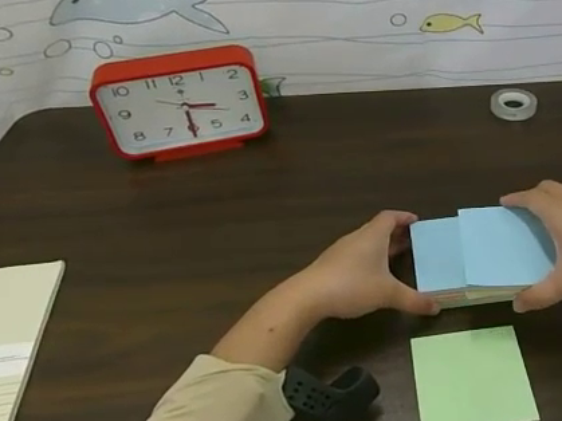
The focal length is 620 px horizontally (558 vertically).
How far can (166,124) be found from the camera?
65.7 centimetres

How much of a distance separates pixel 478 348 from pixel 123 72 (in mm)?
422

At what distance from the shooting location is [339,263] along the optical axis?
1.449 feet

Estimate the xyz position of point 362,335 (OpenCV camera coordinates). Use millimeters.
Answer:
(64, 108, 503)

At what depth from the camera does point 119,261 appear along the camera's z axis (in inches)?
22.62

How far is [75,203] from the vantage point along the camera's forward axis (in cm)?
65.2

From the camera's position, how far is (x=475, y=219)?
439 mm

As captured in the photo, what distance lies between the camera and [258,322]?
0.41 m

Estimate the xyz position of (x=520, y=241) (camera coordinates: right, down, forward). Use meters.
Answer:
(0.164, 0.027, 0.417)

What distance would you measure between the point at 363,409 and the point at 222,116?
14.30 inches

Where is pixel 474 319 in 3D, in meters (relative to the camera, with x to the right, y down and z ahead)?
(0.145, 0.094, 0.466)

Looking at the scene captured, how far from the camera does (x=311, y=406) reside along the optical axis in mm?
400

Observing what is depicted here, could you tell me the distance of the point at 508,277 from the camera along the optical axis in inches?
15.72

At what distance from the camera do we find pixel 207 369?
39.8 centimetres
